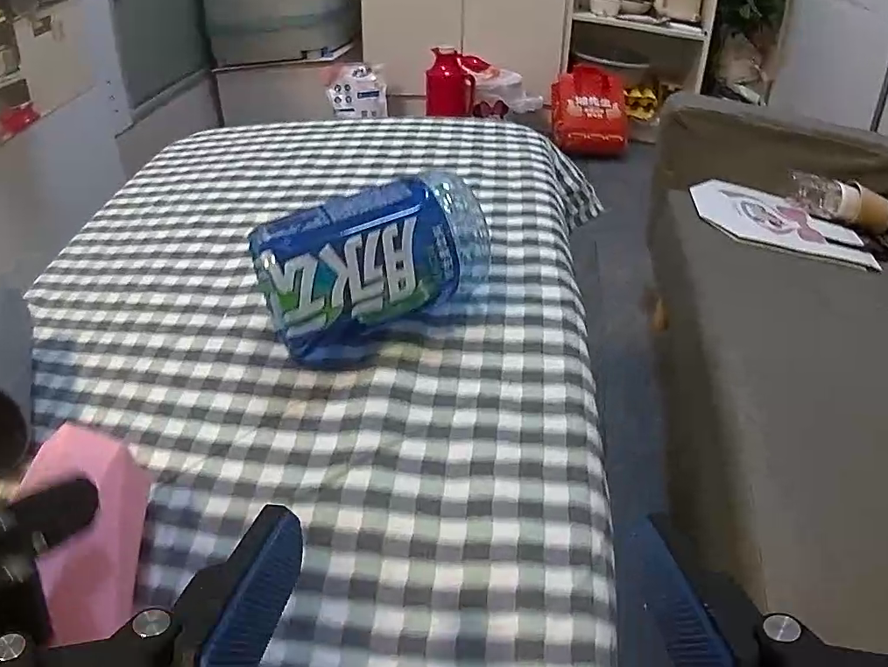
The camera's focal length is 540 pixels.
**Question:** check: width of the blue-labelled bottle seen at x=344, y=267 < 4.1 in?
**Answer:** Yes

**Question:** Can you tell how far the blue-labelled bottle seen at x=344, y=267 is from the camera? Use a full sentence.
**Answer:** Along the camera's viewing axis, the blue-labelled bottle seen at x=344, y=267 is 233 mm out.

